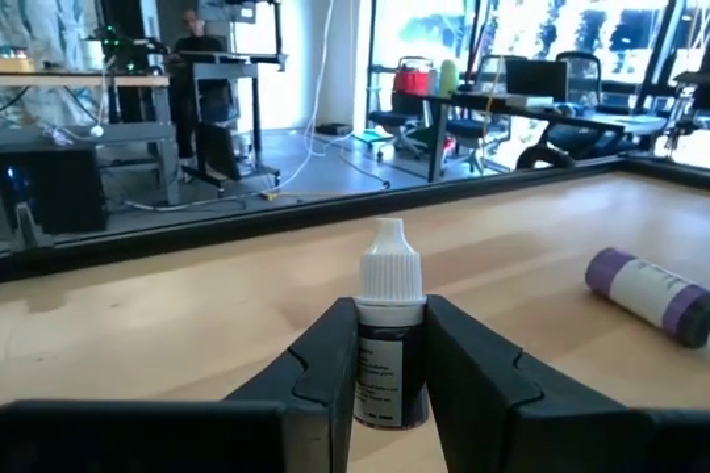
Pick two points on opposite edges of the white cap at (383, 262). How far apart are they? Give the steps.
True size ≈ 1.4 cm
Endpoints: (360, 262), (420, 262)
Apparent size = 420 - 360 = 60 px
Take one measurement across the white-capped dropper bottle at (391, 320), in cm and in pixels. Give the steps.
True size ≈ 4.9 cm
Endpoints: (391, 218), (391, 428)
Apparent size = 428 - 218 = 210 px
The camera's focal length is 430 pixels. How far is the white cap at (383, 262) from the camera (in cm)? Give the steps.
Distance = focal length · true size / apparent size = 430 · 1.4 / 60 = 10.0 cm
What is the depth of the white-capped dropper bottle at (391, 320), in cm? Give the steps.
Distance = focal length · true size / apparent size = 430 · 4.9 / 210 = 10.0 cm
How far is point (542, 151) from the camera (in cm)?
63.8
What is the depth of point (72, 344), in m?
0.235
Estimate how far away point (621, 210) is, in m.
0.501
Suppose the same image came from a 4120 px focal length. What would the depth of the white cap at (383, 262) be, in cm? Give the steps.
Distance = focal length · true size / apparent size = 4120 · 1.4 / 60 = 96.1 cm
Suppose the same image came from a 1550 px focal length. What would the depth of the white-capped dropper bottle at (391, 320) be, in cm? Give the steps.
Distance = focal length · true size / apparent size = 1550 · 4.9 / 210 = 36.2 cm
